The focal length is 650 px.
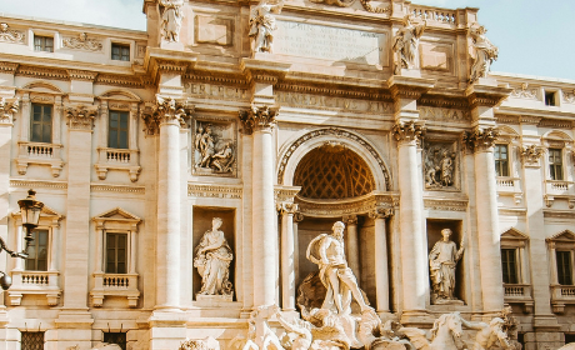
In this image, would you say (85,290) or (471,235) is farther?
(471,235)

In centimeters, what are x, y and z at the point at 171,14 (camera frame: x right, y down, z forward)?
(-415, -564, 2358)

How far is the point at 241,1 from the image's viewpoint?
25.1 m

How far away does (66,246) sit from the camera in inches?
868

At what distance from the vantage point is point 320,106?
83.1 ft

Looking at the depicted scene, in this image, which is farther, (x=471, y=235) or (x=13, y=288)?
(x=471, y=235)

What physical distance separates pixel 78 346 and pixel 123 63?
10491 mm

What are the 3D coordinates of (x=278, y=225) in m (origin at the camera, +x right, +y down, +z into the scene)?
(-0.37, 1.91, 23.65)

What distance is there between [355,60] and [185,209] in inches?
356

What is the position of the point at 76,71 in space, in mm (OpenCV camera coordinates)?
(-7662, -3673, 23660)

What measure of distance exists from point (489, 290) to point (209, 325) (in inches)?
433

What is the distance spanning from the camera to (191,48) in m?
24.2

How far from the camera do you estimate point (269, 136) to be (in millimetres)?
23798

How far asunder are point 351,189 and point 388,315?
557cm

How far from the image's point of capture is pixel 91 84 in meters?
23.8

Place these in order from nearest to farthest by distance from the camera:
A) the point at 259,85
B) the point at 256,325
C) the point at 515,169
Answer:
the point at 256,325
the point at 259,85
the point at 515,169

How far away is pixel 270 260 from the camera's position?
22.4 meters

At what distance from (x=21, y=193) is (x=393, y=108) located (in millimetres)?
14303

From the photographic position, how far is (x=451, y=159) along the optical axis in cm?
2690

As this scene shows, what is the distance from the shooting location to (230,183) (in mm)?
23728

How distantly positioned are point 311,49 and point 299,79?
1.66 m

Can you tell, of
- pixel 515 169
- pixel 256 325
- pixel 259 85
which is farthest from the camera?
pixel 515 169

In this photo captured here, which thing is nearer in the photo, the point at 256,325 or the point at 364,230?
the point at 256,325
